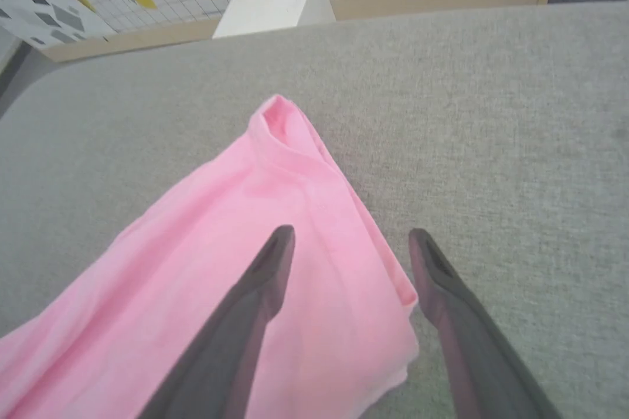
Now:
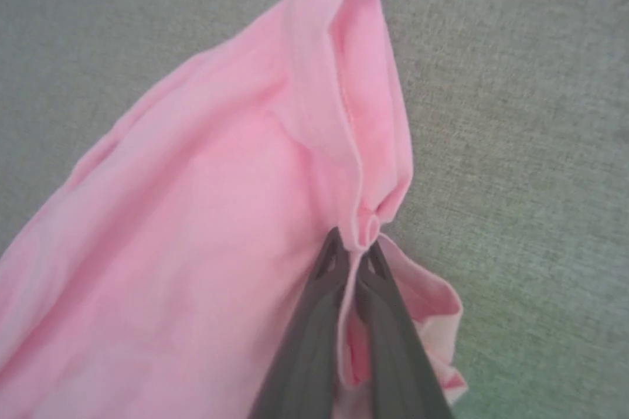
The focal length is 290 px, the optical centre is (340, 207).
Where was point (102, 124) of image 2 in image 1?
[135, 215]
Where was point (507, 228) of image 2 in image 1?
[402, 242]
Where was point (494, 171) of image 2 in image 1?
[388, 208]
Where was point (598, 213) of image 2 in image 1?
[457, 223]
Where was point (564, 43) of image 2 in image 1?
[417, 132]
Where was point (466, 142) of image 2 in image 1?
[369, 193]
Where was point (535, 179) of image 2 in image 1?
[413, 208]
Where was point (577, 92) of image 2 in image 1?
[429, 156]
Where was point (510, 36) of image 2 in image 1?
[386, 133]
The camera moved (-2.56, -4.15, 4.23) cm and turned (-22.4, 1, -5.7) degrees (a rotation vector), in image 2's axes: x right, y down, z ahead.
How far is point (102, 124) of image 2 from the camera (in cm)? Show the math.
In image 1: (135, 215)
Lens distortion: too large to triangulate
Estimated depth ≈ 13.0 cm
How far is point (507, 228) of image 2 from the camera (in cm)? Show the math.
In image 1: (402, 242)
Lens distortion: small
Without the rotation = (402, 242) rotated by (22.4, -1, 5.7) degrees = (400, 133)
Disparity in x = 400 − 507 = -107 px
Pixels from centre = 400 − 340 = 60 px
Depth = (focal length × move right − pixels from centre × move ahead) / disparity = (290 × (-2.56) − 60 × 4.23) / (-107) = (-742.4 − 253.8) / (-107) = -996.2 / (-107) = 9.3 cm
